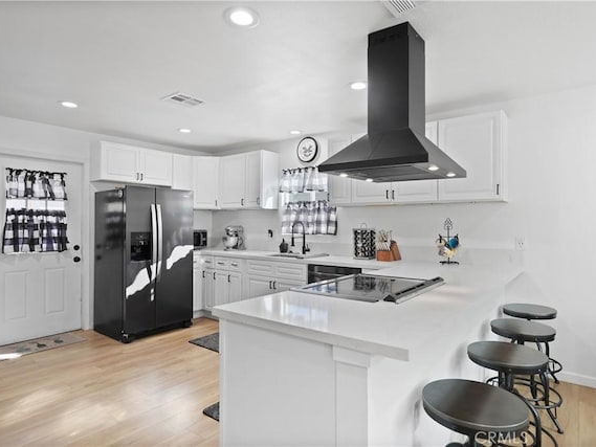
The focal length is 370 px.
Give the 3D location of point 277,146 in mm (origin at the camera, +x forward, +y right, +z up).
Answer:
(5122, -285, 1066)

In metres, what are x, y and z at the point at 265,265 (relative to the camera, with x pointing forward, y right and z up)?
(4.37, -0.38, -0.49)

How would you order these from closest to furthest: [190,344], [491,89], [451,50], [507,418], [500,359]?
1. [507,418]
2. [500,359]
3. [451,50]
4. [491,89]
5. [190,344]

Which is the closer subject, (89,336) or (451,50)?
(451,50)

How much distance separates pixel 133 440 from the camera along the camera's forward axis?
229 cm

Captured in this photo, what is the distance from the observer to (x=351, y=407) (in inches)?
50.1

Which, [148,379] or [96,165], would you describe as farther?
[96,165]

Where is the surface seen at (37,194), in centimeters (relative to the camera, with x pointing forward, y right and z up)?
(416, -286, 32)

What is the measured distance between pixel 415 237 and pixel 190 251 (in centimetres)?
274

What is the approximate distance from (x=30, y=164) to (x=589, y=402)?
567 centimetres

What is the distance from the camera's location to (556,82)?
2.90 m

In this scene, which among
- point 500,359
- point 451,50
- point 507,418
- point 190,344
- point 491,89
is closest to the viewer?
point 507,418

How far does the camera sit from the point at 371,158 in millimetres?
2129

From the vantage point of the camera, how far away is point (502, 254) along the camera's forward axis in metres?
3.36

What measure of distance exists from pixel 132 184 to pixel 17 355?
219 centimetres

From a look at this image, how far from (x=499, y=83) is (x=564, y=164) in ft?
2.99

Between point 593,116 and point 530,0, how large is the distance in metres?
1.67

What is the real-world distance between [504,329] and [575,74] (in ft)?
6.59

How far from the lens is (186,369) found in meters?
3.37

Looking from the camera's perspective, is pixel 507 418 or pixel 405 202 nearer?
pixel 507 418

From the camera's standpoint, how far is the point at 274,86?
304 cm

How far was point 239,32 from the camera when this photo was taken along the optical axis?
2199 millimetres

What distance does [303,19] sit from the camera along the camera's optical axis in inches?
80.5
